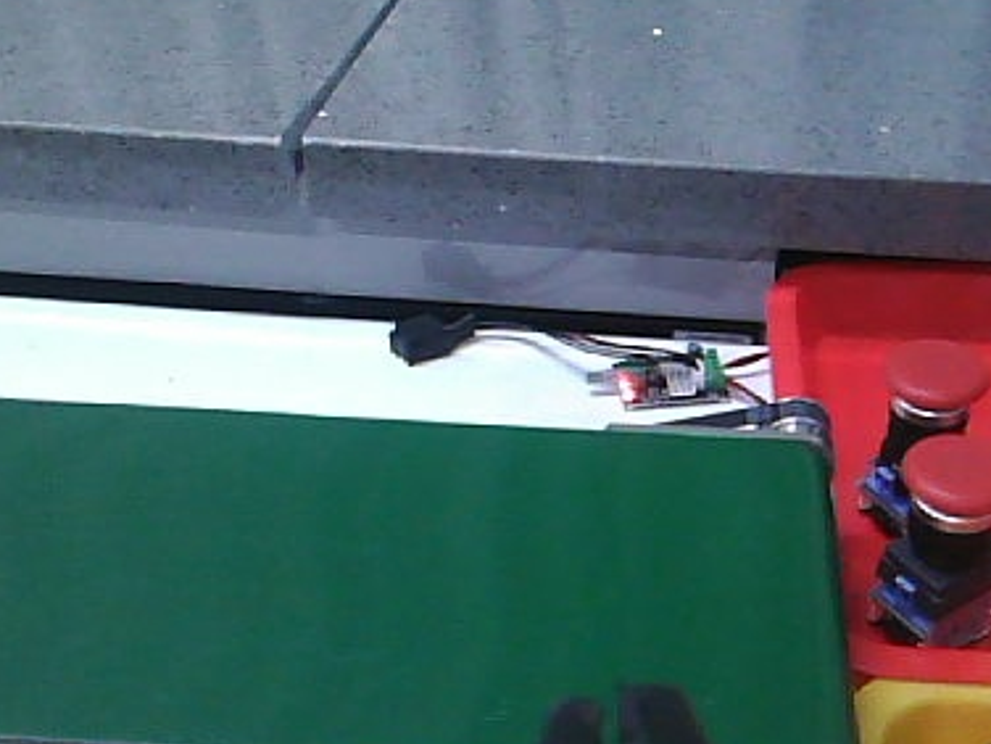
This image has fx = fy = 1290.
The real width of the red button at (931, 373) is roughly 1.4 inches.
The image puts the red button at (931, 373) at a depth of 18.3 inches.
